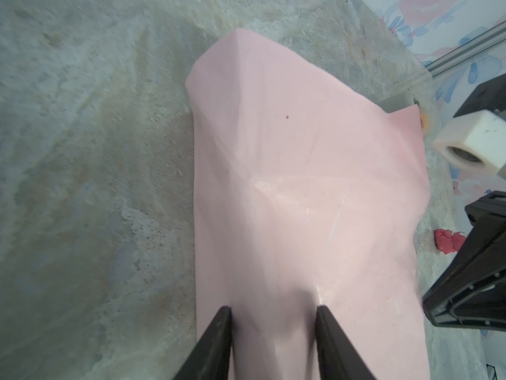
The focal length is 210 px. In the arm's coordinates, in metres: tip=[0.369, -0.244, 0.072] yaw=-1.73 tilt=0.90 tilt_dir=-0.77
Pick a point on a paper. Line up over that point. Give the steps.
Paper: at (305, 197)
Going straight down, the gripper lands at: (274, 318)
Offset right in the picture ≈ 0.001 m
Offset up in the picture ≈ 0.048 m
Picture right, in the arm's axes = (cos(yaw), sin(yaw)) = (cos(-1.73), sin(-1.73)) = (-0.159, -0.987)
Picture up, in the arm's axes = (-sin(yaw), cos(yaw)) = (0.987, -0.159)
Move = offset right × picture right + offset up × picture up = 0.001 × (-0.159, -0.987) + 0.048 × (0.987, -0.159) = (0.047, -0.009) m
Target = tip + move = (0.369, -0.244) + (0.047, -0.009) = (0.416, -0.253) m
Distance to move = √(0.047² + (-0.009)²) = 0.048 m
Lined up to begin with (within 0.02 m)? 0.048 ≥ 0.02, so no
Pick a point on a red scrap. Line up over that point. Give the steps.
Red scrap: at (448, 241)
Going straight down, the gripper lands at: (274, 318)
Offset right in the picture ≈ 0.435 m
Offset up in the picture ≈ 0.039 m
Picture right, in the arm's axes = (cos(yaw), sin(yaw)) = (cos(-1.73), sin(-1.73)) = (-0.159, -0.987)
Picture up, in the arm's axes = (-sin(yaw), cos(yaw)) = (0.987, -0.159)
Move = offset right × picture right + offset up × picture up = 0.435 × (-0.159, -0.987) + 0.039 × (0.987, -0.159) = (-0.031, -0.436) m
Target = tip + move = (0.369, -0.244) + (-0.031, -0.436) = (0.338, -0.680) m
Distance to move = √((-0.031)² + (-0.436)²) = 0.437 m
Lined up to begin with (within 0.02 m)? 0.437 ≥ 0.02, so no
